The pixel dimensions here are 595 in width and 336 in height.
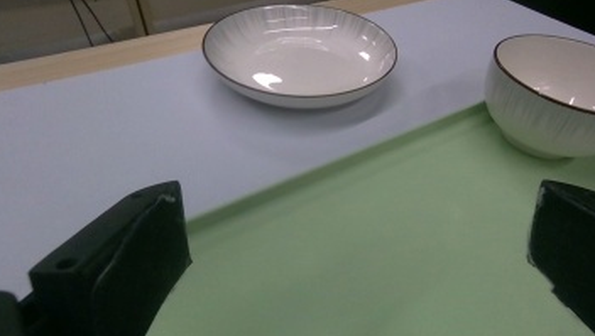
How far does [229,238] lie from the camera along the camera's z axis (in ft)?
0.736

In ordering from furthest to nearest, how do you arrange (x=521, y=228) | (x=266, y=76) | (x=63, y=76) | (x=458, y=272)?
1. (x=63, y=76)
2. (x=266, y=76)
3. (x=521, y=228)
4. (x=458, y=272)

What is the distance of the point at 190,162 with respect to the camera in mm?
277

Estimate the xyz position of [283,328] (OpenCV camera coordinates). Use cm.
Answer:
(-0.7, 8.2, 18.8)

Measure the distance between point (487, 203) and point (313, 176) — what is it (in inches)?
4.82

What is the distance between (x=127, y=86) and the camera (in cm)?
34.5

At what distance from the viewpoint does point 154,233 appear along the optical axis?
0.076m

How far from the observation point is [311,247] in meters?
0.221

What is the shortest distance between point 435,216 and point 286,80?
190 mm

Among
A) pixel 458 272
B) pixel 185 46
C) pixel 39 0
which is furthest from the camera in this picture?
pixel 39 0

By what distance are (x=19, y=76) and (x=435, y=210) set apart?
42.8cm

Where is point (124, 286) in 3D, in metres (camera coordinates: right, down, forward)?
(-0.031, 0.021, 0.066)

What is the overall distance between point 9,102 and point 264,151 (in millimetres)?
228

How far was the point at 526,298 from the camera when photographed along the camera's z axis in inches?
7.84

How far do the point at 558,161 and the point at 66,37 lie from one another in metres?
1.491

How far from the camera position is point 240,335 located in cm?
18.5

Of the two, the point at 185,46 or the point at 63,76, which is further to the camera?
the point at 185,46

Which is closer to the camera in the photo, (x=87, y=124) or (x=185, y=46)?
(x=87, y=124)

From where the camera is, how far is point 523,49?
0.294 metres

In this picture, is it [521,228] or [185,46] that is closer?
[521,228]

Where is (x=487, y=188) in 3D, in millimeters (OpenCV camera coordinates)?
(137, 15, 257)

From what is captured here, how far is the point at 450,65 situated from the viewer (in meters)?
0.384

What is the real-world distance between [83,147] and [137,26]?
131.9 centimetres
